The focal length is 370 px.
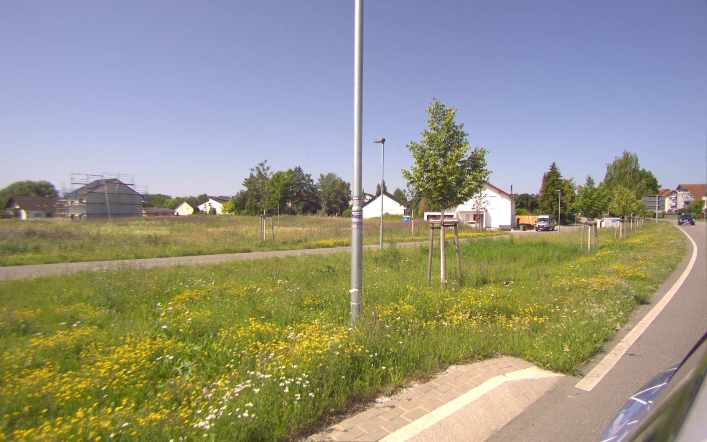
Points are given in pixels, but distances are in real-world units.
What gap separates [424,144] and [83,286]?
25.7 feet

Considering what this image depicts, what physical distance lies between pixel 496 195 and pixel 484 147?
59.9 m

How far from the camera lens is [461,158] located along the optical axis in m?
9.63

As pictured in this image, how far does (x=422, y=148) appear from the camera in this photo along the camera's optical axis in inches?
350

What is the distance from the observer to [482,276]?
10.5 metres

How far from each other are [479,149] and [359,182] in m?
5.67

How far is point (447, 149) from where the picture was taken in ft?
30.0

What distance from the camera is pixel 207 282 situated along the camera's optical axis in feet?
28.4

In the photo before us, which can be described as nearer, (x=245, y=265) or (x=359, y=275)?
(x=359, y=275)

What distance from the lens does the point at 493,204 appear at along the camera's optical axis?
212ft

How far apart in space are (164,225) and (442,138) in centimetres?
4900

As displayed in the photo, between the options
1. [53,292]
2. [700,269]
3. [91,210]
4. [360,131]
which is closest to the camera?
[360,131]

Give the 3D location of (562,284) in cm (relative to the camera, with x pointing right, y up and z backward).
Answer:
(463, -143, -793)

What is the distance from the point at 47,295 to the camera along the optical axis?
6.45 m

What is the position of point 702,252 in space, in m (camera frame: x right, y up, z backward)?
(14.72, -1.41, -15.20)

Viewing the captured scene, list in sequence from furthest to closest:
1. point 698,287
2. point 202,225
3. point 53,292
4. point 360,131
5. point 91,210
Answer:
1. point 91,210
2. point 202,225
3. point 698,287
4. point 53,292
5. point 360,131

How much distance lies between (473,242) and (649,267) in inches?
460

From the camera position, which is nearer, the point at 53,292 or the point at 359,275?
the point at 53,292

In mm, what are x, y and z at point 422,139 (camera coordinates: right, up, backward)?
(1797, 1811, -8935)

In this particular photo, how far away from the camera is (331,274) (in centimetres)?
1077

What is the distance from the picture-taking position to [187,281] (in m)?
8.28

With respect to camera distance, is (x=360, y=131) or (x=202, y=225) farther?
(x=202, y=225)

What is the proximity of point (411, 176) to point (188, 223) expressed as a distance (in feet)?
176
